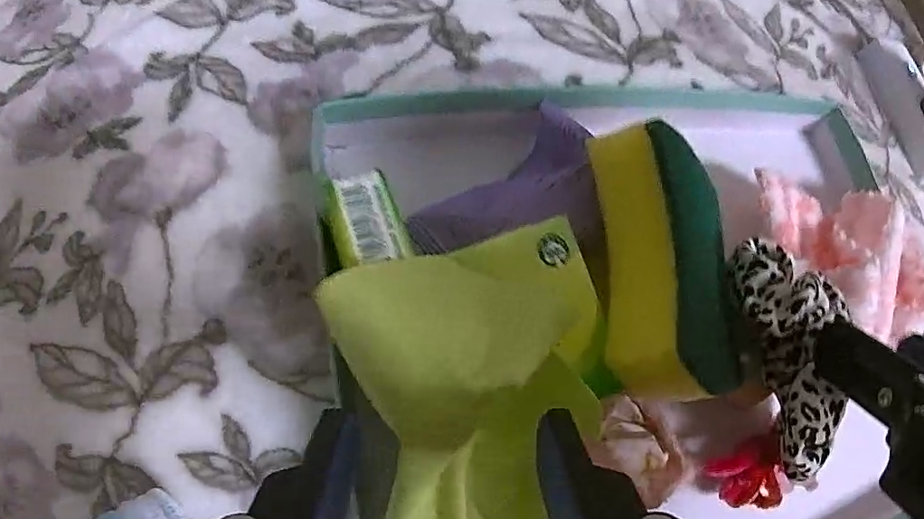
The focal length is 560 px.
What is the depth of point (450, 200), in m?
0.217
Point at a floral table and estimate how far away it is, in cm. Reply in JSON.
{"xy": [83, 133], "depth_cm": 22.9}
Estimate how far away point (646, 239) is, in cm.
17.6
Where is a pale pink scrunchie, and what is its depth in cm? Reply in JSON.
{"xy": [644, 440], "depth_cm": 19.3}
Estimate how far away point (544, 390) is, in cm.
16.4
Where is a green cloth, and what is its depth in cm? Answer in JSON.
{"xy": [472, 350], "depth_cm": 14.2}
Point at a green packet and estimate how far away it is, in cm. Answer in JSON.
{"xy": [368, 214], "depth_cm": 17.7}
